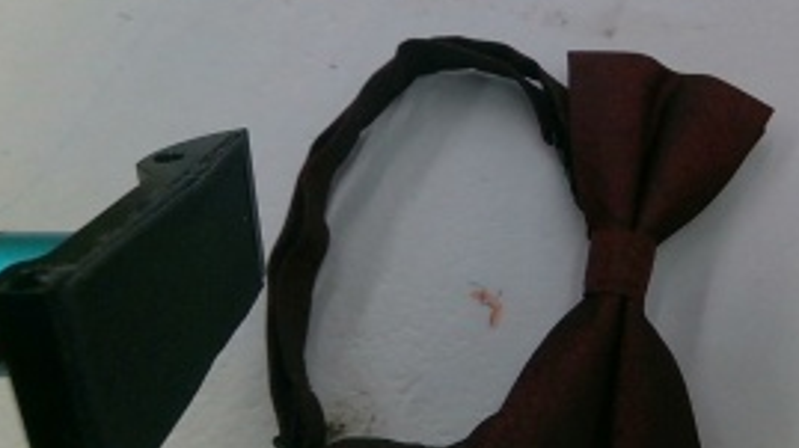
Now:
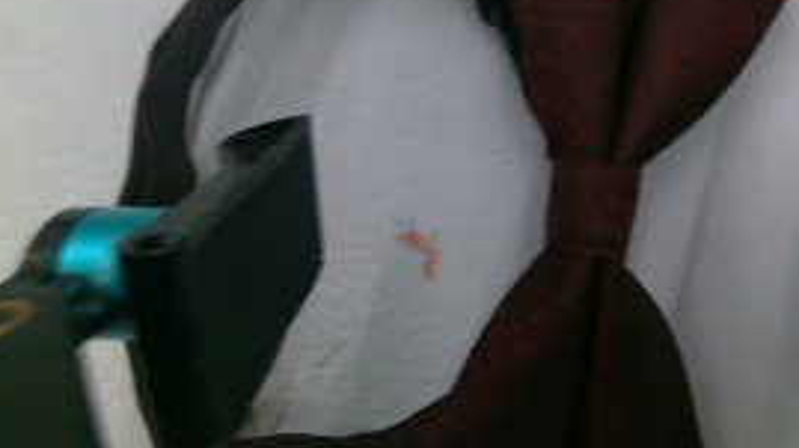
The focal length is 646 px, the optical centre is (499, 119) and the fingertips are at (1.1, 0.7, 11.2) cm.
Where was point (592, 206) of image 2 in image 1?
[619, 259]
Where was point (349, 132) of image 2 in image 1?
[440, 216]
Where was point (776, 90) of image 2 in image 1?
[757, 201]
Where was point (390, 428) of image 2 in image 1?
[452, 446]
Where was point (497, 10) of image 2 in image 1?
[556, 134]
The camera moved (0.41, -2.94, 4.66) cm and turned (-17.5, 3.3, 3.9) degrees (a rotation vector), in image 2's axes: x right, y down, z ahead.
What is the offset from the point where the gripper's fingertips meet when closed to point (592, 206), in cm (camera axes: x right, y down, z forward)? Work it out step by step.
In image 1: (619, 259)
Lens distortion: small
With the camera's turn undone = (619, 259) rotated by (17.5, -3.3, -3.9) degrees = (581, 52)
Disparity in y = 52 − 206 = -154 px
Pixels from centre = 52 − 119 = -67 px
Depth = (focal length × move down − pixels from centre × move ahead) / disparity = (646 × (-2.94) − (-67) × 4.66) / (-154) = (-1899.24 − (-312.22)) / (-154) = -1587.02 / (-154) = 10.3 cm
Right of the camera = (x − centre x) × depth / focal length = (592 − 499) × 10.3 / 646 = 1.5 cm
Down from the camera = (y − centre y) × depth / focal length = (206 − 119) × 10.3 / 646 = 1.4 cm
Offset = (right, down, depth) − fingertips = (1.5, 1.4, 10.3) − (1.1, 0.7, 11.2) = (0.4, 0.7, -0.9) cm
Is that point where the fingertips would close? yes
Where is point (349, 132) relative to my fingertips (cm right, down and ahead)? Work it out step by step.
In image 1: (440, 216)
Lens distortion: small
With the camera's turn undone = (440, 216) rotated by (17.5, -3.3, -3.9) degrees = (402, 22)
Disparity in y = 22 − 132 = -110 px
Pixels from centre = 22 − 119 = -97 px
Depth = (focal length × move down − pixels from centre × move ahead) / disparity = (646 × (-2.94) − (-97) × 4.66) / (-110) = (-1899.24 − (-452.02)) / (-110) = -1447.22 / (-110) = 13.2 cm
Right of the camera = (x − centre x) × depth / focal length = (349 − 499) × 13.2 / 646 = -3.1 cm
Down from the camera = (y − centre y) × depth / focal length = (132 − 119) × 13.2 / 646 = 0.3 cm
Offset = (right, down, depth) − fingertips = (-3.1, 0.3, 13.2) − (1.1, 0.7, 11.2) = (-4.2, -0.4, 2.0) cm
Is that point where the fingertips would close? no
